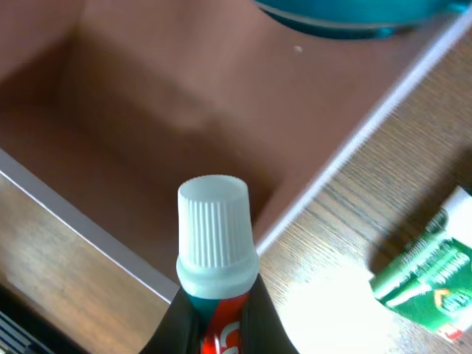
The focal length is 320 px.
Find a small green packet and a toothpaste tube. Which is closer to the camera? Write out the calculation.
Small green packet: pixel (456, 273), depth ≈ 18.2 cm
Toothpaste tube: pixel (217, 257), depth ≈ 7.2 cm
Comparison: 7.2 < 18.2
Answer: toothpaste tube
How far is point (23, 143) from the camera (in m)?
0.213
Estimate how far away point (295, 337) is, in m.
0.271
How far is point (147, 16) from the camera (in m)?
0.221
